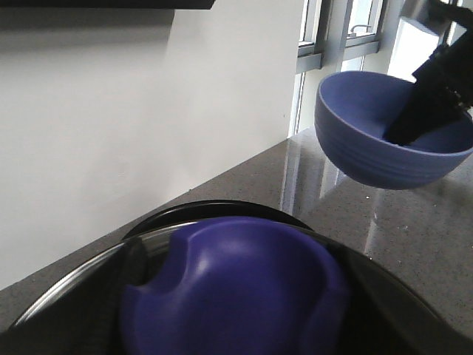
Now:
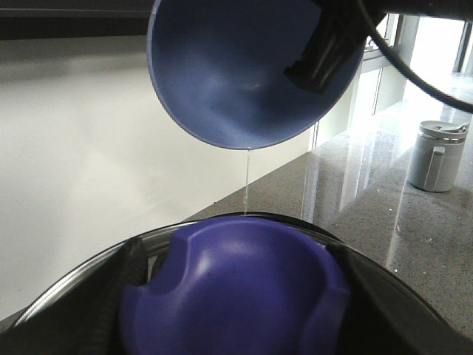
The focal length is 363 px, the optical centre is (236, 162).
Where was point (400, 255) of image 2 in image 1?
[376, 243]
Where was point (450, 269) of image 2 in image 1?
[424, 257]
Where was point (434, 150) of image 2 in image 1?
hidden
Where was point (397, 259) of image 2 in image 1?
[373, 248]
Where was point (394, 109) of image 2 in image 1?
hidden
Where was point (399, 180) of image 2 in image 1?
hidden
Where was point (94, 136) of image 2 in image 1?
[53, 119]
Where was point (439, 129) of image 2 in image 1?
hidden
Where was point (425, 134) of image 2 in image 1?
hidden
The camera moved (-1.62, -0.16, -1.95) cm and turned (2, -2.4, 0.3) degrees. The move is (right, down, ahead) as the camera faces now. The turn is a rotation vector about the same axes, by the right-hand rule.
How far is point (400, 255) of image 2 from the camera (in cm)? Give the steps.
Match in image 1: (376, 243)
Lens distortion: small
Corrected for the turn = (376, 243) rotated by (-2, 2.4, -0.3) degrees = (396, 257)
Parallax in x = 396 - 400 = -4 px, too small to triangulate
Estimated depth ~ 53.3 cm
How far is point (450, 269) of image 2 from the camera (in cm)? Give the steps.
Match in image 1: (424, 257)
Lens distortion: small
Corrected for the turn = (424, 257) rotated by (-2, 2.4, -0.3) degrees = (446, 272)
Parallax in x = 446 - 450 = -4 px, too small to triangulate
Estimated depth ~ 50.8 cm
